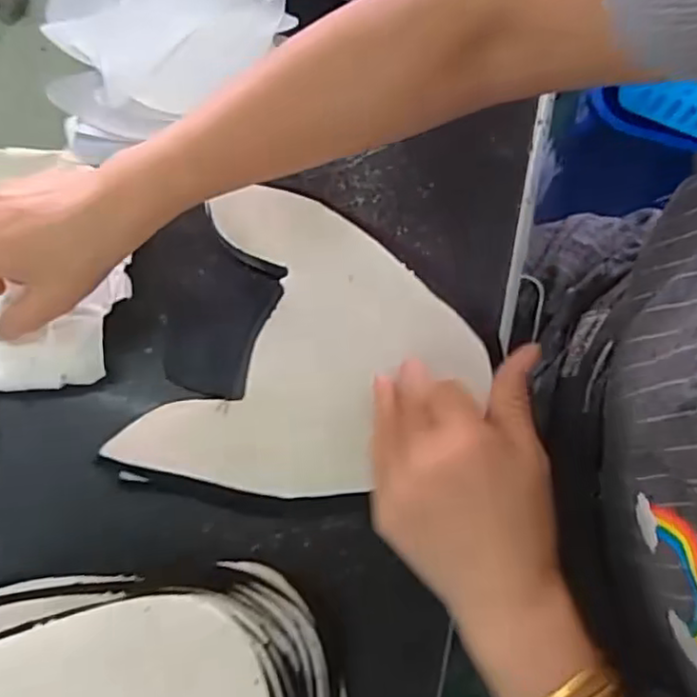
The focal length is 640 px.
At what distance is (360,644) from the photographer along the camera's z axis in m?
0.34

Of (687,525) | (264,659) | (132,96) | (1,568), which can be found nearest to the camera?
(687,525)

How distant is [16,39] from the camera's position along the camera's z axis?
48.3 cm

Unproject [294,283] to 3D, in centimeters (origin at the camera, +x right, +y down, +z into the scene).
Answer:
(-3.4, -4.0, 38.9)

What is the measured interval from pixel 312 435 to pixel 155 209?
15.1 centimetres

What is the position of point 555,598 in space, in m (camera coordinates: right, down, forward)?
(0.088, 0.107, 0.279)

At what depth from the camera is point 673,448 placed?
9.56 inches

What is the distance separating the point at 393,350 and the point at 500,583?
0.479ft

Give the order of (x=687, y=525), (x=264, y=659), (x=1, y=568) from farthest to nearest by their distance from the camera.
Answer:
(x=1, y=568), (x=264, y=659), (x=687, y=525)

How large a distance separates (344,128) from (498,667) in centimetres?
26.3

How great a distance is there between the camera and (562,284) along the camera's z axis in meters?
0.49

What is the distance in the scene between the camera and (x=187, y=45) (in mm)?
430

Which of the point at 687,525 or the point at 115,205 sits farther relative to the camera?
the point at 115,205

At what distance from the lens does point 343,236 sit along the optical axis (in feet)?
1.30

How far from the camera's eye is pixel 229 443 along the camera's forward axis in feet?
1.18

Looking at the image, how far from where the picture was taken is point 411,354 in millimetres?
378

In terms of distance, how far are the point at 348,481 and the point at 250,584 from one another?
0.08m

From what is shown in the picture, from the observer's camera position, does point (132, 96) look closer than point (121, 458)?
No

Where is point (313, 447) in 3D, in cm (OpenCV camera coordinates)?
(-2.1, 5.7, 36.3)

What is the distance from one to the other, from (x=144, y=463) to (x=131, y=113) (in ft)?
0.78

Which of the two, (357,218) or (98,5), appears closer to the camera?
(357,218)

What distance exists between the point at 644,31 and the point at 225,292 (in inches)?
9.90

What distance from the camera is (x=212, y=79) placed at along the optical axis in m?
0.43
